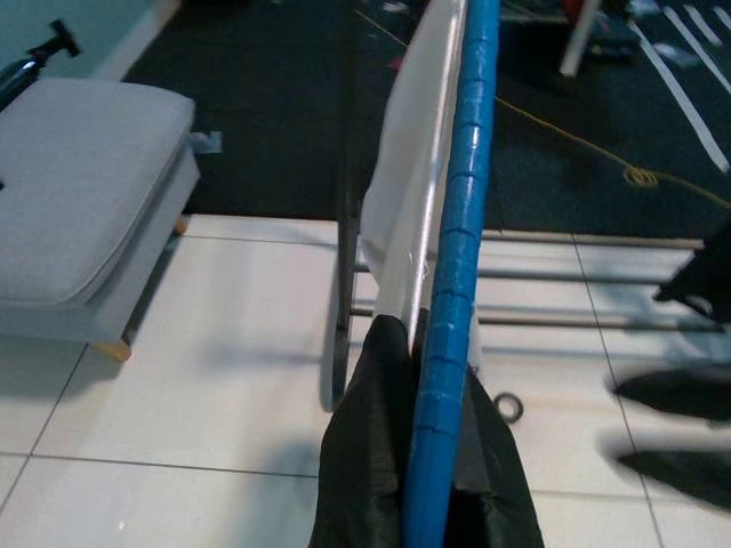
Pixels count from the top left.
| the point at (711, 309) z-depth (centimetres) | 89.8 |
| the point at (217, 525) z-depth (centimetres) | 75.6 |
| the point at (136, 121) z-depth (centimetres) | 85.2 |
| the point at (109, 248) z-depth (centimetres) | 69.1 |
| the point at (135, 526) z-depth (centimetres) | 74.7 |
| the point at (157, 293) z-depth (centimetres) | 100.5 |
